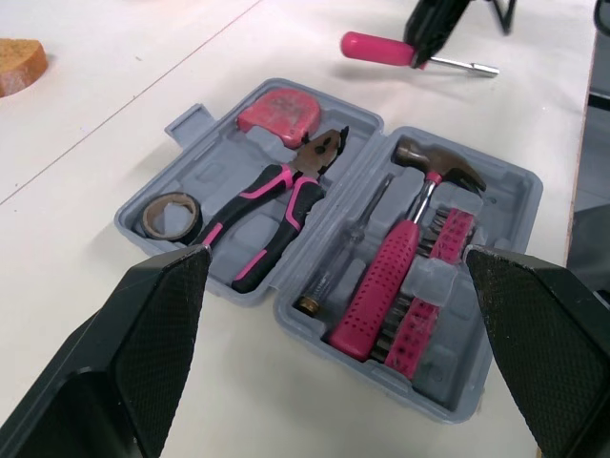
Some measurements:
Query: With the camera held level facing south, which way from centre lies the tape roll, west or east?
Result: East.
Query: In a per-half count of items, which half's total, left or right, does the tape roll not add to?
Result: Right.
